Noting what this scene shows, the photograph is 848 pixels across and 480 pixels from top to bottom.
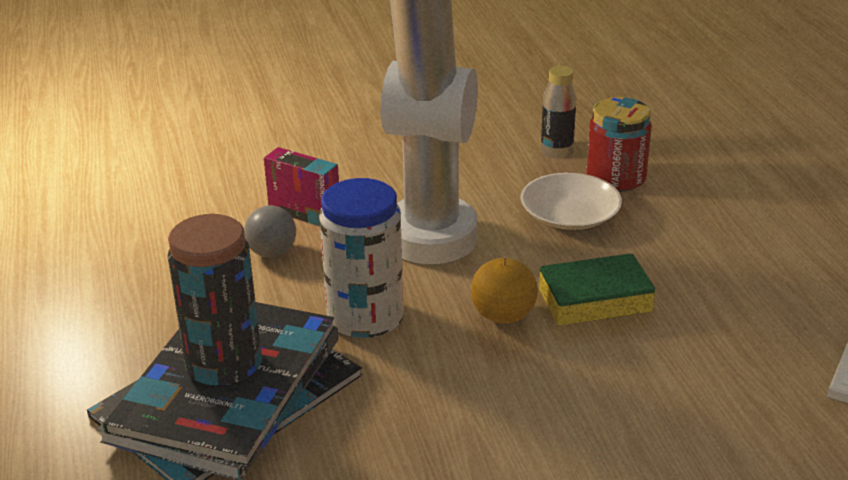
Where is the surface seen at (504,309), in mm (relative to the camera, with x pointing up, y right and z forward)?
(-71, 82, 1235)

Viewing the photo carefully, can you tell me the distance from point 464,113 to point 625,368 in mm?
313

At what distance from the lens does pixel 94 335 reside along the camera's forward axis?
126.4cm

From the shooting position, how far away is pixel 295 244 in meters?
1.401

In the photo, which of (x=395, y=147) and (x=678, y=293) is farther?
(x=395, y=147)

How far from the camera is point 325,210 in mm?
1185

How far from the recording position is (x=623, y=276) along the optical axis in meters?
1.284

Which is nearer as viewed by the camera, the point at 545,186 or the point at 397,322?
the point at 397,322

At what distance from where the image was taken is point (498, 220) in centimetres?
143.7

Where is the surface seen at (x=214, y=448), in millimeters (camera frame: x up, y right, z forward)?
(-184, -185, 1064)

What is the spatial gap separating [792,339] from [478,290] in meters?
0.327

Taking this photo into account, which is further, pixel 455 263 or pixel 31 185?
pixel 31 185

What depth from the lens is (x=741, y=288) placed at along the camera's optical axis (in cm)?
131.6

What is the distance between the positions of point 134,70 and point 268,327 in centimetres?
73.0

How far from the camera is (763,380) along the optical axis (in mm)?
1188

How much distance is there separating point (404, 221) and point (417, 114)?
15.4cm

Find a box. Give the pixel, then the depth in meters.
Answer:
(298,183), 1.413 meters

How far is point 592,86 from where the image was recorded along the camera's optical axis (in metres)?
1.726
